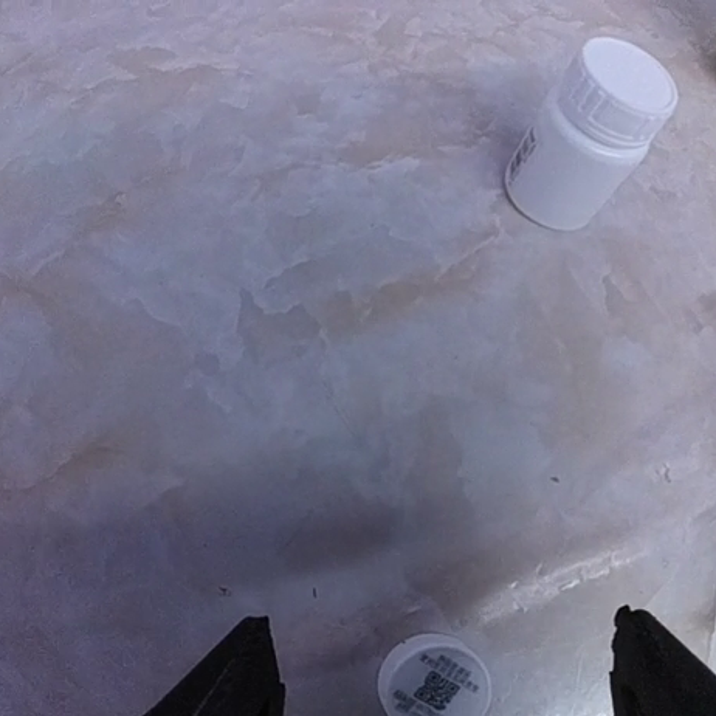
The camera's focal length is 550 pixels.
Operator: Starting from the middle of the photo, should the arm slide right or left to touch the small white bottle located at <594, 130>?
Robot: right
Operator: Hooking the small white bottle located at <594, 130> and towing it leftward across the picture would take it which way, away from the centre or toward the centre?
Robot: toward the centre
